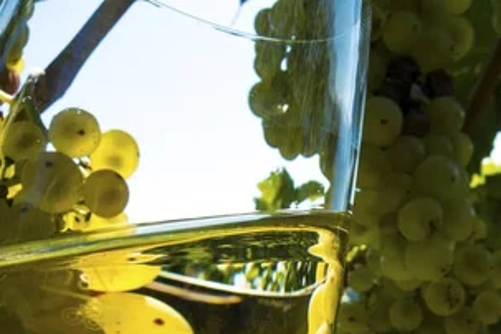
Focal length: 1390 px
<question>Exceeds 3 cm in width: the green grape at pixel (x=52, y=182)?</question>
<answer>No.</answer>
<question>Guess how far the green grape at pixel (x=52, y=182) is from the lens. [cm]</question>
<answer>About 39.6 cm.</answer>
